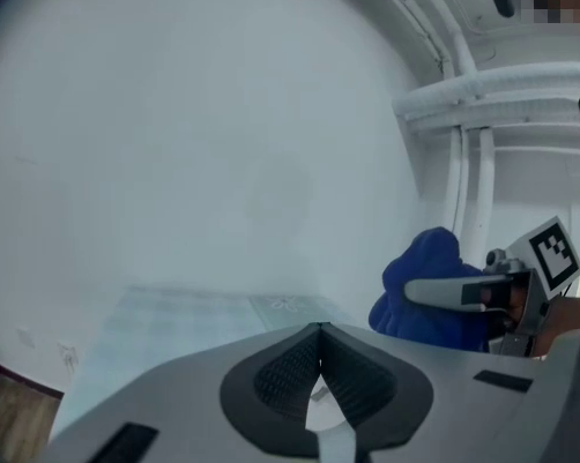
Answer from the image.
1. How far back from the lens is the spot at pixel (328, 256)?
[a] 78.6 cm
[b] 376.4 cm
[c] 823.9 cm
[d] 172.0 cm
[a]
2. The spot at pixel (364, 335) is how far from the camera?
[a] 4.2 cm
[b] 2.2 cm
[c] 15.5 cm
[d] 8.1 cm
[d]
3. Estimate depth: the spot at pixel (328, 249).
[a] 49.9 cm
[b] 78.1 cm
[b]
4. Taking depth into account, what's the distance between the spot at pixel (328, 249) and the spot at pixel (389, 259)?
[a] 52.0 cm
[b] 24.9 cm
[a]
